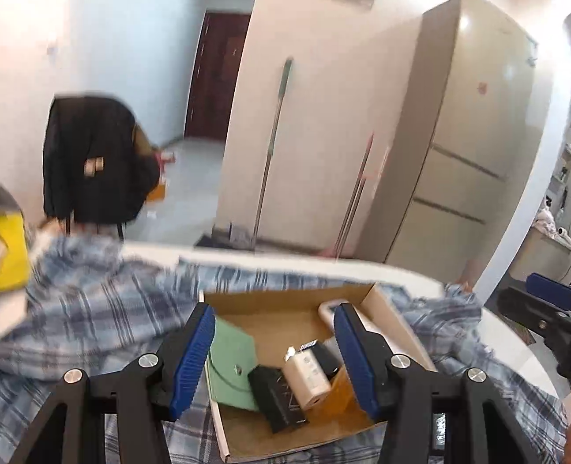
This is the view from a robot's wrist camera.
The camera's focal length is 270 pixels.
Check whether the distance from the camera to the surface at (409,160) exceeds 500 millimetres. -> yes
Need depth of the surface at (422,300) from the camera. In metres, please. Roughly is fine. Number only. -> 0.41
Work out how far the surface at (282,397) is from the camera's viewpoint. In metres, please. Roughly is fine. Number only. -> 0.21
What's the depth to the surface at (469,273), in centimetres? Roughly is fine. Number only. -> 133
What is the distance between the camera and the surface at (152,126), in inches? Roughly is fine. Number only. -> 110
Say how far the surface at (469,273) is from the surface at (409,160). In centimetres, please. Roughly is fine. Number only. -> 77
